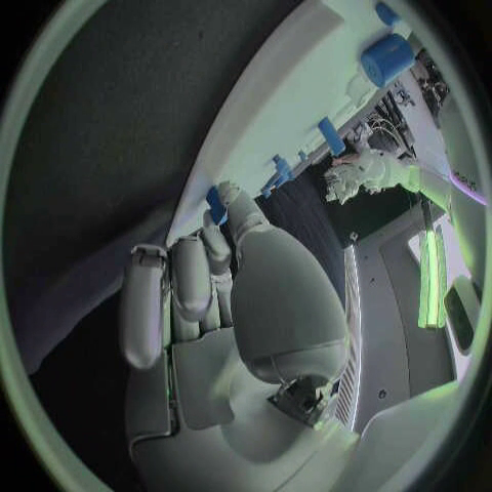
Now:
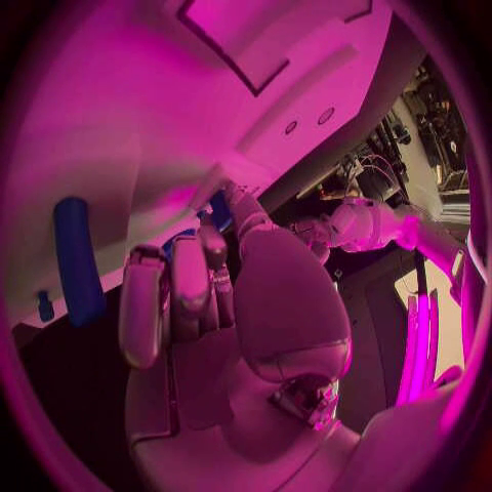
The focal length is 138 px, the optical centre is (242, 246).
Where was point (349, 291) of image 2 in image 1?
[364, 252]
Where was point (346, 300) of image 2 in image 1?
[363, 261]
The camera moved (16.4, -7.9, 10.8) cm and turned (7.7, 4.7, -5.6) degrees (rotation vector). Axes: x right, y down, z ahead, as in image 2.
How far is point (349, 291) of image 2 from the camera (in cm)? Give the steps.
Same point in image 1: (364, 252)
Lens distortion: too large to triangulate
Depth ≈ 210.9 cm
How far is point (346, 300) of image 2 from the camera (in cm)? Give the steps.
Same point in image 1: (363, 261)
Lens distortion: too large to triangulate
Depth ≈ 202.2 cm
